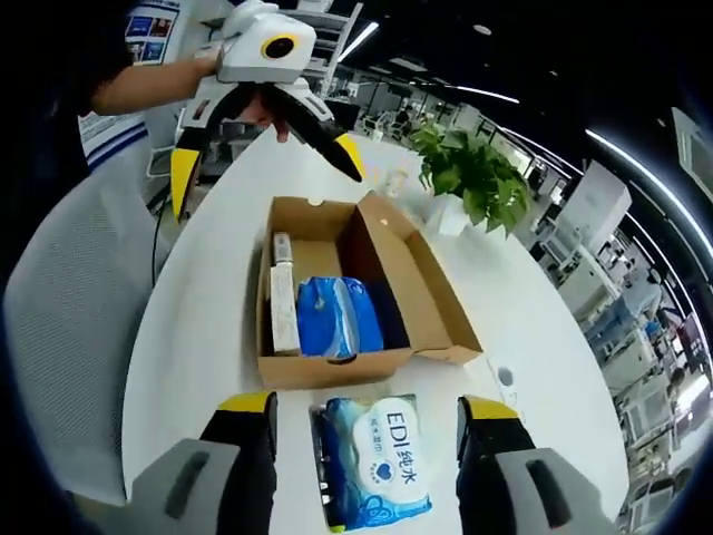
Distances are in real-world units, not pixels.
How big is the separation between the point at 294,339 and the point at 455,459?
26.0 cm

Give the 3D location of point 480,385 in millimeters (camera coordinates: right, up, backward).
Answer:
(187, -163, -333)

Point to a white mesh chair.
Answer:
(67, 334)

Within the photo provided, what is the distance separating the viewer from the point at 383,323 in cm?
29.0

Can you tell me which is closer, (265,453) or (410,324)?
(265,453)

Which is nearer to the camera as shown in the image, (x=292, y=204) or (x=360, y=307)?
(x=360, y=307)

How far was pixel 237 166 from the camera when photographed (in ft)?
1.978

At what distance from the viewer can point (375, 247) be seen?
13.16 inches

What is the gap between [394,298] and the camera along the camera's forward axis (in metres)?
0.281

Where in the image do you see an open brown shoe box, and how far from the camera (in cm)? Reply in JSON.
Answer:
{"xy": [334, 279], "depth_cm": 31.2}

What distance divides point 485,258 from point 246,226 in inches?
25.33

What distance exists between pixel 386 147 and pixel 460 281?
1219mm

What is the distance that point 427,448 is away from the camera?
241 mm

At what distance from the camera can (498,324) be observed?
45.3 centimetres

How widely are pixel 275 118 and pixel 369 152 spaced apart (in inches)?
42.28

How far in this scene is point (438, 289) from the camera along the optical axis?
1.371 feet

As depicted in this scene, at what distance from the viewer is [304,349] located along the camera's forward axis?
0.249 m

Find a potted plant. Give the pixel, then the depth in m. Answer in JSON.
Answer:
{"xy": [474, 173], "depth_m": 0.487}

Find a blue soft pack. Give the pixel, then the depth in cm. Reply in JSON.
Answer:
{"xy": [334, 314], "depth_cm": 27.0}

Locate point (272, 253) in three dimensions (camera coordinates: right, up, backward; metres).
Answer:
(-0.162, 0.056, -0.375)

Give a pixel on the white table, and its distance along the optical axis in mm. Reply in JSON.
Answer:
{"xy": [201, 323], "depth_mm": 260}

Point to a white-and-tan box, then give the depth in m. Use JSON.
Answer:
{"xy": [284, 303], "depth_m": 0.254}

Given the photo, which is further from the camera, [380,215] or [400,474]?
[380,215]
